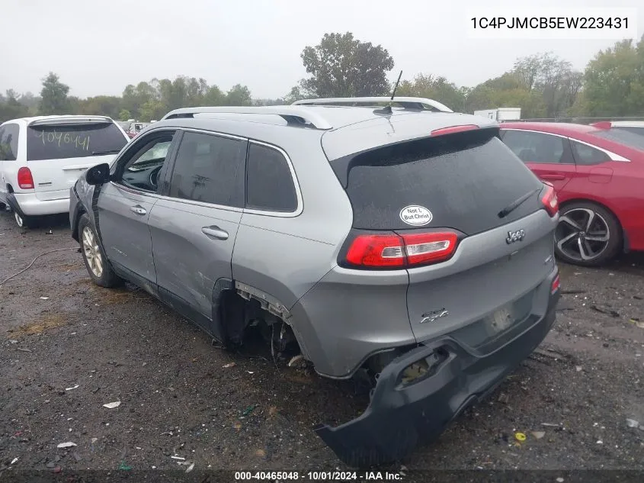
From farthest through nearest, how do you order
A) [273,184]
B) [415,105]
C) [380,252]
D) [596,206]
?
[596,206] > [415,105] > [273,184] > [380,252]

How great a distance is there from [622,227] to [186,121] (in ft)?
14.3

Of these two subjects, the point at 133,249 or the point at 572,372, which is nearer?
the point at 572,372

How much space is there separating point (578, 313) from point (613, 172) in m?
1.75

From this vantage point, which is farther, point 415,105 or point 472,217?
point 415,105

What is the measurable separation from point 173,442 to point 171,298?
1.24 meters

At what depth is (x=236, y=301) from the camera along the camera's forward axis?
10.9ft

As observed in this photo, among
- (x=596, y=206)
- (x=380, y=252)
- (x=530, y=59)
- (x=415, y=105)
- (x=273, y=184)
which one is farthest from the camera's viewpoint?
(x=530, y=59)

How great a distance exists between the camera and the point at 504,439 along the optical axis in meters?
2.85

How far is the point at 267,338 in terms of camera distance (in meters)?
3.57

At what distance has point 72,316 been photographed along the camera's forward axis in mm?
4809

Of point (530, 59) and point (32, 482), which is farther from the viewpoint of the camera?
point (530, 59)

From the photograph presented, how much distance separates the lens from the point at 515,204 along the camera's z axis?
2781 mm

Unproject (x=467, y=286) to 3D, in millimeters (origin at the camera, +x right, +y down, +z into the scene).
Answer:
(721, 223, 2521)

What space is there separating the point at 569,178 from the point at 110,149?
22.9ft

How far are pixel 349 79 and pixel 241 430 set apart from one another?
40.2m

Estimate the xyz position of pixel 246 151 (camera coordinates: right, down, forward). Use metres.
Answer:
(-0.47, -0.56, 3.17)

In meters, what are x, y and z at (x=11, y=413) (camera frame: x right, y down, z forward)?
(-2.01, 1.11, 3.29)

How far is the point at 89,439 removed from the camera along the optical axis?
3.00 m

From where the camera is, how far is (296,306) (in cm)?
264

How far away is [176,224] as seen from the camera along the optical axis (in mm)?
3574

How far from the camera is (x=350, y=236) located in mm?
2418

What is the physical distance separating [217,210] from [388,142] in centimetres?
125
